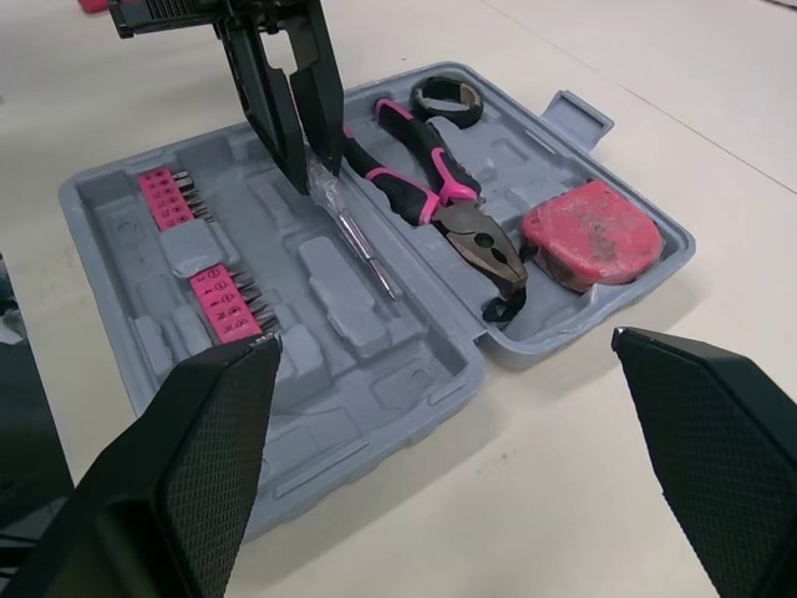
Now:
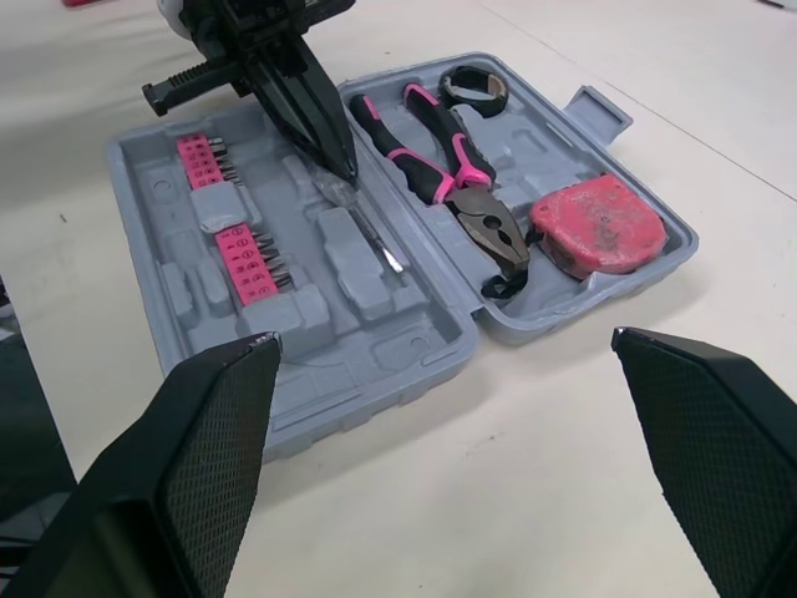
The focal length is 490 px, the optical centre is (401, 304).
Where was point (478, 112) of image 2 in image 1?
[454, 124]
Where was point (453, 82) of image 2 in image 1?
[425, 94]
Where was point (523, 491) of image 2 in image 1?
[550, 530]
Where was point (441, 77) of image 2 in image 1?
[412, 90]
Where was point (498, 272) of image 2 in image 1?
[497, 293]
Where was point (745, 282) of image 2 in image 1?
[743, 279]
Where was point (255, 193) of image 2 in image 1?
[229, 229]
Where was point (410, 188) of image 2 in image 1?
[393, 210]
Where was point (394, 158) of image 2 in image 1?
[372, 179]
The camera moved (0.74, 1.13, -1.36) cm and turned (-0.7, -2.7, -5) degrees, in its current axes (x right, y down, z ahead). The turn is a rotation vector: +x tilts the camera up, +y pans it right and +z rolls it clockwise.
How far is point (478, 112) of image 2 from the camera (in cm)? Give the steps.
In image 1: (454, 124)
Lens distortion: small
With the camera's turn undone = (454, 124) rotated by (0.7, 2.7, 5) degrees = (494, 122)
Parallax in x = 494 - 478 = 16 px
Pixels from centre = 494 - 401 = 93 px
Depth = (focal length * move right - pixels from centre * move ahead) / parallax = (490 * 0.74 - 93 * (-1.36)) / 16 = (362.6 - (-126.48)) / 16 = 489.08 / 16 = 30.6 cm
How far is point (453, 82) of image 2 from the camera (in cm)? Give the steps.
In image 1: (425, 94)
Lens distortion: small
With the camera's turn undone = (425, 94) rotated by (0.7, 2.7, 5) degrees = (467, 90)
Parallax in x = 467 - 453 = 14 px
Pixels from centre = 467 - 401 = 66 px
Depth = (focal length * move right - pixels from centre * move ahead) / parallax = (490 * 0.74 - 66 * (-1.36)) / 14 = (362.6 - (-89.76)) / 14 = 452.36 / 14 = 32.3 cm
